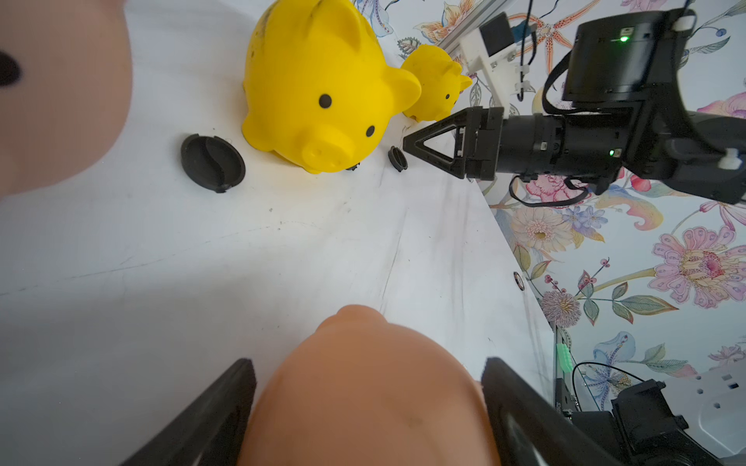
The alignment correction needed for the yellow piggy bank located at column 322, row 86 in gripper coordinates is 0.026 meters to the left and 0.088 meters up.
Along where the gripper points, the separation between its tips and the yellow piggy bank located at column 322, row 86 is 0.101 meters.
